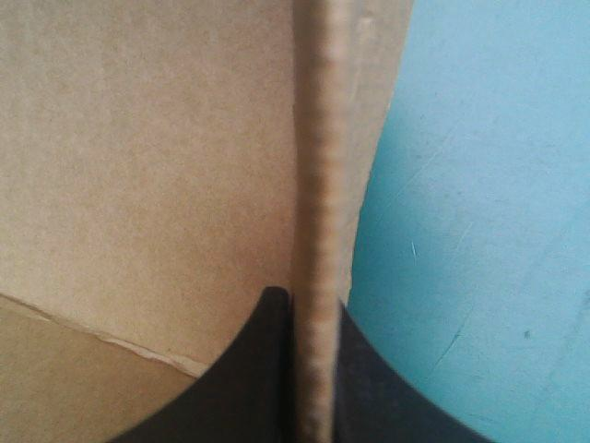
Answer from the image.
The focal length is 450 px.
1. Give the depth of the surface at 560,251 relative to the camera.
Approximately 257 mm.
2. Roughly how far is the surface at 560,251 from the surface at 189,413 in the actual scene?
Roughly 253 mm in a straight line.
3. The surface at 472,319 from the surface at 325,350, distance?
They're about 207 mm apart.
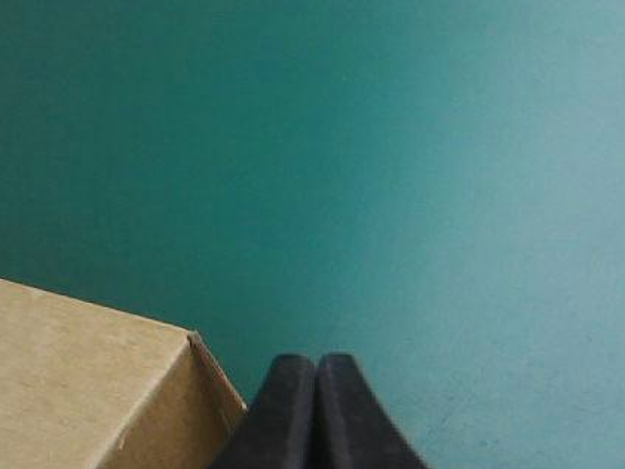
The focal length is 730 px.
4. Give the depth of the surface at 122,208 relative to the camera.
Approximately 510 mm.
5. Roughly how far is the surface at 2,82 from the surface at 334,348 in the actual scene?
Roughly 352 mm in a straight line.
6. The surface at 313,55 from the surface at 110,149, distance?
They're about 163 mm apart.
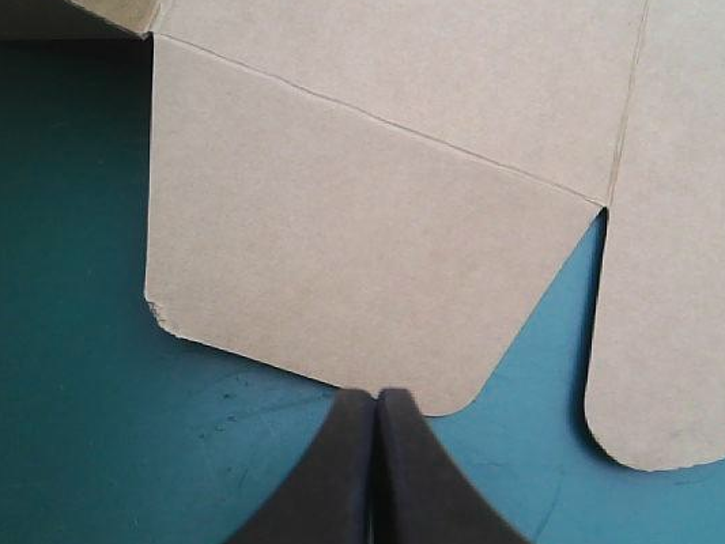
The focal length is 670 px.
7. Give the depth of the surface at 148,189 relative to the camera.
Approximately 261 mm.
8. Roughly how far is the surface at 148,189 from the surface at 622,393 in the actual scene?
Roughly 194 mm in a straight line.
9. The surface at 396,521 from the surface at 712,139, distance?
They're about 252 mm apart.
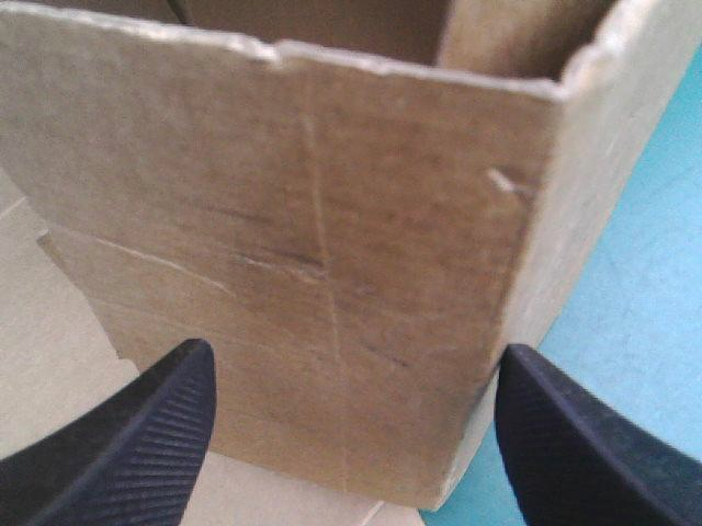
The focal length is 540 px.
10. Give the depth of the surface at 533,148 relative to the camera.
Approximately 71 mm.
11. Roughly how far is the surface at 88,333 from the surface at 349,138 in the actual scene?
Roughly 247 mm in a straight line.
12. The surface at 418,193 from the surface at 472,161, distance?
They're about 11 mm apart.
